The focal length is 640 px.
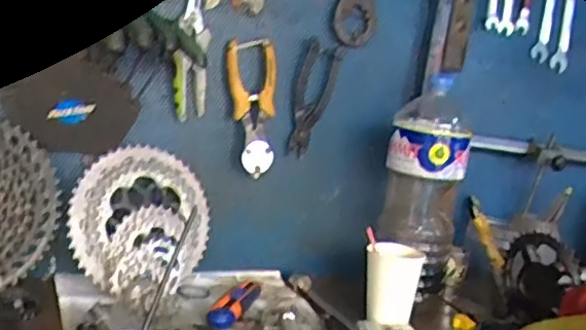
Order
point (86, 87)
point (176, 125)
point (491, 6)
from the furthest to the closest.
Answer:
1. point (491, 6)
2. point (176, 125)
3. point (86, 87)

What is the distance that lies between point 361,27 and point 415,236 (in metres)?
0.28

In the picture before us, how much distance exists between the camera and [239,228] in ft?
2.77

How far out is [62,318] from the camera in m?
0.67

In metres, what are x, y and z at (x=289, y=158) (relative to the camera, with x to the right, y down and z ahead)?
(-0.005, -0.008, 0.845)

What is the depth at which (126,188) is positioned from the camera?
0.74 m

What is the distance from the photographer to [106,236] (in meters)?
0.72

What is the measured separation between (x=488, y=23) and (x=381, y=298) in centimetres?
42.4

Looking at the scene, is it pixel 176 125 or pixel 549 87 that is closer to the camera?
pixel 176 125

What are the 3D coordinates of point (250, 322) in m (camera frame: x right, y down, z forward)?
(-0.047, 0.173, 0.702)

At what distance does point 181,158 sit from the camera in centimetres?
79.9

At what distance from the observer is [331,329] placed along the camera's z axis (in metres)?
0.72

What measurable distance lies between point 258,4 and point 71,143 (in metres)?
0.28

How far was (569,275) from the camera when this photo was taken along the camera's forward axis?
763mm

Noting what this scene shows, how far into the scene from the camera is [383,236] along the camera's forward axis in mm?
829

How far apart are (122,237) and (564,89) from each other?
2.177 ft

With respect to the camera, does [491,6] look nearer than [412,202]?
No

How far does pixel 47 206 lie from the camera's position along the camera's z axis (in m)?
0.69

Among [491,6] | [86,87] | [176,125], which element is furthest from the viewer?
[491,6]

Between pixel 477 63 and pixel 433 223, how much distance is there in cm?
27.2

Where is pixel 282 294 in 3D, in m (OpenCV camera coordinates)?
(-0.014, 0.164, 0.808)

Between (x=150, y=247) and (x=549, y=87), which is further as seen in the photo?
(x=549, y=87)

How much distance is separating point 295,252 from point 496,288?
300mm
